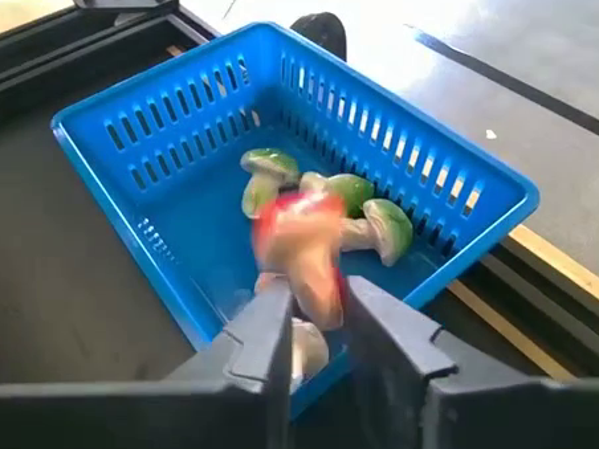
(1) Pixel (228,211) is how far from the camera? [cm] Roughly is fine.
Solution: About 21 centimeters.
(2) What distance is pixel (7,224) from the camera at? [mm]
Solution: About 224 millimeters.
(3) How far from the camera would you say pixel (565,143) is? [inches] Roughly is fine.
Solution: About 56 inches.
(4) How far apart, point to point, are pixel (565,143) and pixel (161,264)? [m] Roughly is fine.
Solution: About 1.60 meters.
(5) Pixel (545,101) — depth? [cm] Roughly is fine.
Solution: About 156 centimeters.
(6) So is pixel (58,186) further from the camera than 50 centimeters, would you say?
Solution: Nope.
